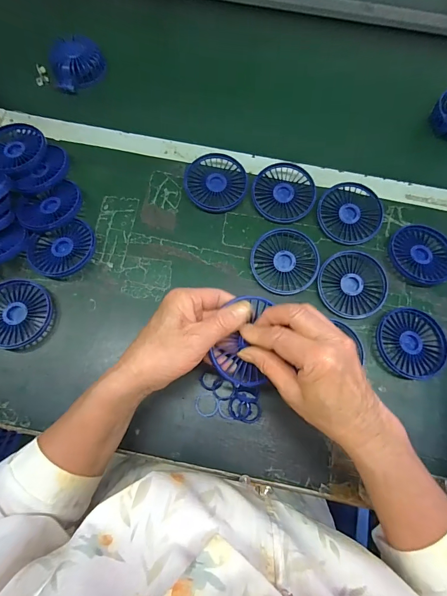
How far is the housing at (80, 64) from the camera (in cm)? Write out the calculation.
Edge pixels: (75, 35), (75, 93)
Real size ≈ 9.7 cm
Apparent size = 93 − 35 = 58 px
Focal length ≈ 330 px
Depth = focal length × real size / apparent size = 330 × 9.7 / 58 = 55.2 cm
